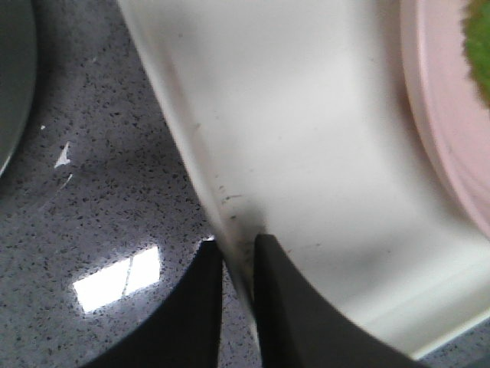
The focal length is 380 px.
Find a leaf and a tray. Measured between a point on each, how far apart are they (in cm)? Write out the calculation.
Leaf: at (479, 30), depth ≈ 11.8 cm
Tray: at (307, 116), depth ≈ 12.4 cm
Gap in the image plane ≈ 5.9 cm
Depth gap = 12.4 - 11.8 = 0.6 cm
Straight-line distance = sqrt(gap in the image plane^2 + depth gap^2) = sqrt(5.9^2 + 0.6^2) = 5.9 cm
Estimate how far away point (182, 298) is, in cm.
8.1
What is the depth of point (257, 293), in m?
0.106
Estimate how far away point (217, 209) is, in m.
0.125
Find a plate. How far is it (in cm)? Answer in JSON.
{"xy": [445, 116], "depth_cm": 12.3}
